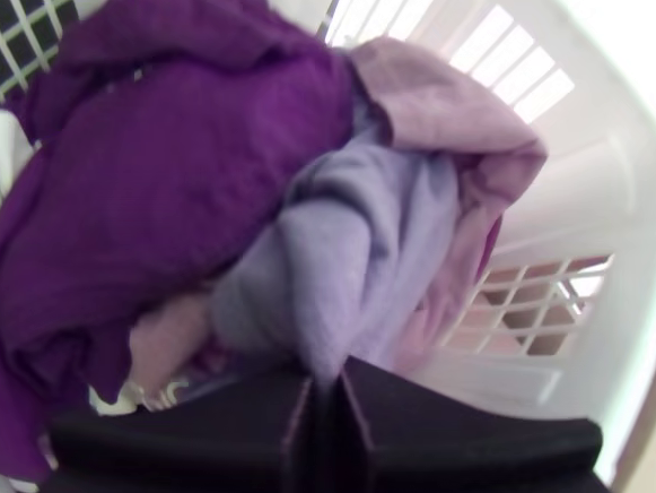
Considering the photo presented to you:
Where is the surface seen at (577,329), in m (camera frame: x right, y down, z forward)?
(0.126, 0.041, 0.165)

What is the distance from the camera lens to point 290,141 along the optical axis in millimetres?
175

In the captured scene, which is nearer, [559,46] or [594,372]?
[594,372]

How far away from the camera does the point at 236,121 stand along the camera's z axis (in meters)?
0.166

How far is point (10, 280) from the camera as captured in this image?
0.439ft

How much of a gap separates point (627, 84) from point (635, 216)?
8.9 cm

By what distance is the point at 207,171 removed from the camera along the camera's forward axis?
0.157 meters

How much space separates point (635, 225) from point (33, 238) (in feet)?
1.068

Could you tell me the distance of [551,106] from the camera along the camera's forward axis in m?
0.238

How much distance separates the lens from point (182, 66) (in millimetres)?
171

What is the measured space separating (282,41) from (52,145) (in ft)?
0.444

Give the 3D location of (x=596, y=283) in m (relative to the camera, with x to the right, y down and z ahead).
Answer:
(0.153, 0.019, 0.183)

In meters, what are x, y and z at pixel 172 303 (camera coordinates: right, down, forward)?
(-0.067, 0.024, 0.157)

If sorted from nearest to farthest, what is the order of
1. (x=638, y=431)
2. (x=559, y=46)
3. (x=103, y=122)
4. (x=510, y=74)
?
(x=638, y=431) < (x=103, y=122) < (x=559, y=46) < (x=510, y=74)

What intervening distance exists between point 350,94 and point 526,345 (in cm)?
17.2

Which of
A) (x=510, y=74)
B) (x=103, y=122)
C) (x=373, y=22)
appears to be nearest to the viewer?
(x=103, y=122)

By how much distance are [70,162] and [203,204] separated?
7.5 cm

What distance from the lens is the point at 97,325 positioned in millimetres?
146

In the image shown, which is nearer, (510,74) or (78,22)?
(78,22)

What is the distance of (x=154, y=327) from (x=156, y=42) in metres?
0.140

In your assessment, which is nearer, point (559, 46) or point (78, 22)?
point (78, 22)

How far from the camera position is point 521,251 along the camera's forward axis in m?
0.273

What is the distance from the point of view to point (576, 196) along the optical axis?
24.6 cm
